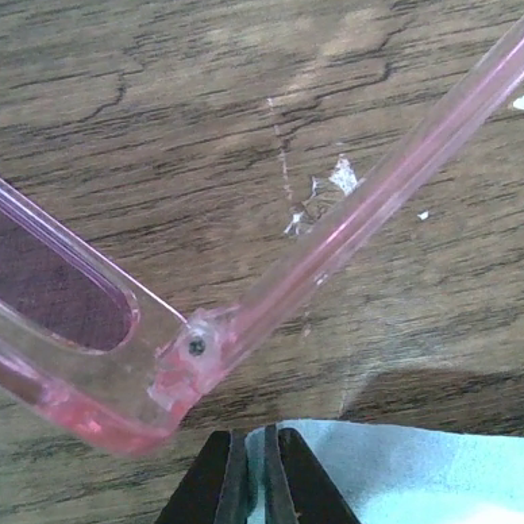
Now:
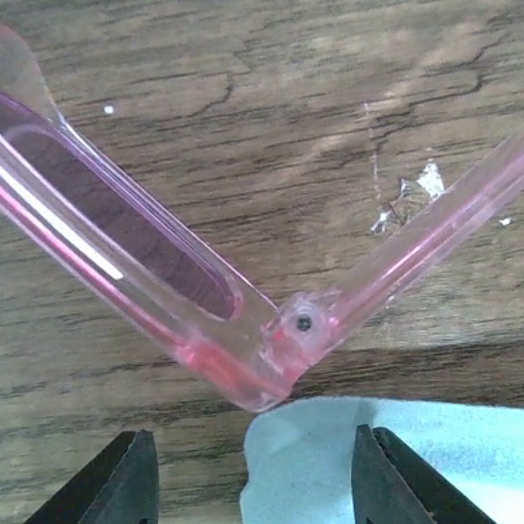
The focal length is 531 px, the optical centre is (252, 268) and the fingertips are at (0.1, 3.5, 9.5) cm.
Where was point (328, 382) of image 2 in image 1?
[251, 396]
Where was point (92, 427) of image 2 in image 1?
[0, 464]
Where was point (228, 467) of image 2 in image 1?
[153, 494]
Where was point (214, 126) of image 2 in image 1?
[107, 130]
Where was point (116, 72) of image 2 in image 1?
out of view
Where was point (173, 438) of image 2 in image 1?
[91, 468]
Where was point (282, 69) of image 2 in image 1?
[177, 65]
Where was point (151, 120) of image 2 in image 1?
[38, 128]
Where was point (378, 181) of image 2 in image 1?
[289, 180]
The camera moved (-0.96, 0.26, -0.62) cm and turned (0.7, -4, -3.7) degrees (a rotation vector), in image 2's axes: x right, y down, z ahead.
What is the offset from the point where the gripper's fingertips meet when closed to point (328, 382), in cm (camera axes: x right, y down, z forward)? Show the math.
Match in image 1: (251, 396)
Lens distortion: small
With the camera's turn undone = (251, 396) rotated by (-0.7, 4, 3.7) degrees = (280, 404)
Parallax in x = 280 − 328 = -48 px
Pixels from centre = 280 − 252 = 28 px
Depth = (focal length × move right − pixels from centre × move ahead) / parallax = (531 × (-0.96) − 28 × (-0.62)) / (-48) = (-509.76 − (-17.36)) / (-48) = -492.4 / (-48) = 10.3 cm
Right of the camera = (x − centre x) × depth / focal length = (328 − 252) × 10.3 / 531 = 1.5 cm
Down from the camera = (y − centre y) × depth / focal length = (382 − 268) × 10.3 / 531 = 2.2 cm
Offset = (right, down, depth) − fingertips = (1.5, 2.2, 10.3) − (0.1, 3.5, 9.5) = (1.4, -1.3, 0.8) cm
Would closing now pinch that exact spot? maybe
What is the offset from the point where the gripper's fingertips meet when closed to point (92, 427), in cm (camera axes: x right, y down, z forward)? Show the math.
Match in image 1: (0, 464)
Lens distortion: small
With the camera's turn undone = (0, 464) rotated by (-0.7, 4, 3.7) degrees = (31, 450)
Parallax in x = 31 − 92 = -61 px
Pixels from centre = 31 − 252 = -221 px
Depth = (focal length × move right − pixels from centre × move ahead) / parallax = (531 × (-0.96) − (-221) × (-0.62)) / (-61) = (-509.76 − 137.02) / (-61) = -646.78 / (-61) = 10.6 cm
Right of the camera = (x − centre x) × depth / focal length = (92 − 252) × 10.6 / 531 = -3.2 cm
Down from the camera = (y − centre y) × depth / focal length = (427 − 268) × 10.6 / 531 = 3.2 cm
Offset = (right, down, depth) − fingertips = (-3.2, 3.2, 10.6) − (0.1, 3.5, 9.5) = (-3.3, -0.3, 1.1) cm
Would closing now pinch that exact spot? maybe
